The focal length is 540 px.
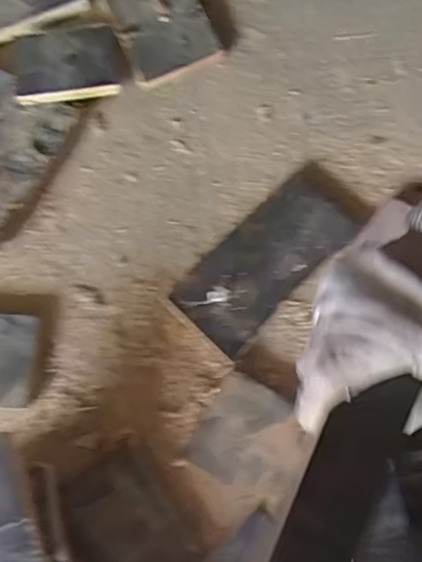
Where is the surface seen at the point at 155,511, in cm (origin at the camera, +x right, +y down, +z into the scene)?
(-4.5, 18.9, 44.3)

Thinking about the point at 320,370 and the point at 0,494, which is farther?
the point at 0,494

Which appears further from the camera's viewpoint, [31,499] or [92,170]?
[92,170]

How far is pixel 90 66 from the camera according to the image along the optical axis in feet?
1.775

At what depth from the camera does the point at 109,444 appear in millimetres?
465

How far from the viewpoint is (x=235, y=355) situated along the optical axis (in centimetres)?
47.5

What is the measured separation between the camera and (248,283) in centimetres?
48.9

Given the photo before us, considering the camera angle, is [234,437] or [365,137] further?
[365,137]

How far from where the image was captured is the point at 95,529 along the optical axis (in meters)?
0.439

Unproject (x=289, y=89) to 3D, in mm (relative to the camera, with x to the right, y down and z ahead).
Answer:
(79, -193, 553)

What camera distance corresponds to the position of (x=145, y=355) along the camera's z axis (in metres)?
0.488

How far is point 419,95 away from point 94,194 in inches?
13.28

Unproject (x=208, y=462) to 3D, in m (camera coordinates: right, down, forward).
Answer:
(-0.002, 0.152, 0.452)

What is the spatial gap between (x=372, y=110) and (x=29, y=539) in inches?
19.14

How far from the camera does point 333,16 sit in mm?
575

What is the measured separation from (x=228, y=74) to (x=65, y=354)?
320mm

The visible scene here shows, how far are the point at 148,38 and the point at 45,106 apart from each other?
5.01 inches

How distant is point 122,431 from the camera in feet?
1.535

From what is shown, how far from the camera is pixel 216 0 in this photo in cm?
57.4

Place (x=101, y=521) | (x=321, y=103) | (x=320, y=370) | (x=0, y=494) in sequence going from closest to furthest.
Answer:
(x=320, y=370)
(x=0, y=494)
(x=101, y=521)
(x=321, y=103)

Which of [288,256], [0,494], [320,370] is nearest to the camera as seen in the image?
[320,370]

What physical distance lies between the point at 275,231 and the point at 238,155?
92 mm

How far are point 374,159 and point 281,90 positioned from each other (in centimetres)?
11.7
